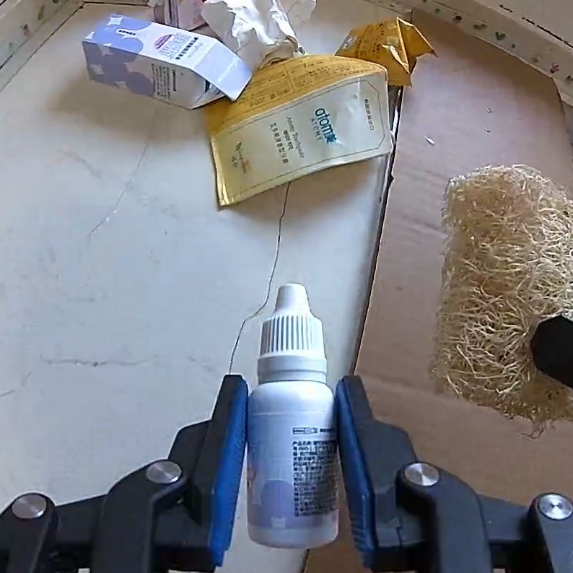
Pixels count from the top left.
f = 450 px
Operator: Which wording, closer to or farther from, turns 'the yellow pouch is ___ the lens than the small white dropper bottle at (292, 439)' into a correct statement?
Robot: farther from
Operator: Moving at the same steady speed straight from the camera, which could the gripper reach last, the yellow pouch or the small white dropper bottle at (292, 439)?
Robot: the yellow pouch
